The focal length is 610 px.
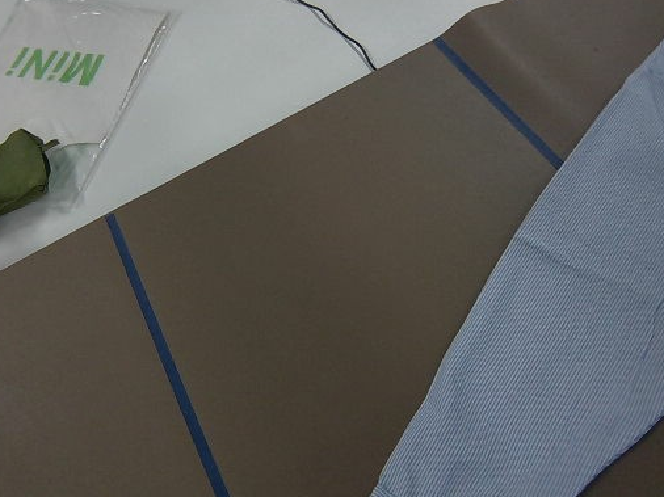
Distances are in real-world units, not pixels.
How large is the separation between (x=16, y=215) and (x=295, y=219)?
16.35 inches

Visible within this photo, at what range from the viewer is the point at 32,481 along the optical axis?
1.671 ft

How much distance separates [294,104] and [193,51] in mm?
193

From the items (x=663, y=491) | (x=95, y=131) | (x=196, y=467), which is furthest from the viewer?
(x=95, y=131)

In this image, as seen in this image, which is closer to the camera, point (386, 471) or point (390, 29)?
point (386, 471)

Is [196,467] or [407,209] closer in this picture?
[196,467]

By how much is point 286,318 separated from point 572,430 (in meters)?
0.25

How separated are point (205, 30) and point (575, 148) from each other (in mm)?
567

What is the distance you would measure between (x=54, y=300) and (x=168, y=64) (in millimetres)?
423

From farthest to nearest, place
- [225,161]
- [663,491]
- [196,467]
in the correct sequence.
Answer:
[225,161]
[196,467]
[663,491]

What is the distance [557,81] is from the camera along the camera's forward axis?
617mm

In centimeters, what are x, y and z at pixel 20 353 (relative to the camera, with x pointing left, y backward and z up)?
(29.2, -56.7, -9.8)

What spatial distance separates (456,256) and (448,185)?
76 millimetres

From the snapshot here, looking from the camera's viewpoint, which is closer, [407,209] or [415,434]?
[415,434]

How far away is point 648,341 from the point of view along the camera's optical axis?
486mm

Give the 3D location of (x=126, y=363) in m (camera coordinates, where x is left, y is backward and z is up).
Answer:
(0.184, -0.547, -0.104)

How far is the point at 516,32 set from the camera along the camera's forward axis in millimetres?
656

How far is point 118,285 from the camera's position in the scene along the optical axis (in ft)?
1.92

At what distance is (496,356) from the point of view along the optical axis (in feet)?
1.63

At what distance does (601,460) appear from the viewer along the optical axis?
45.1 centimetres

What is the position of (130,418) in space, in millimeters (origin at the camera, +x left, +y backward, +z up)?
(173, -522, -146)

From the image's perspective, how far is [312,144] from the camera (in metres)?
0.63

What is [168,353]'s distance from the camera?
54.5 centimetres
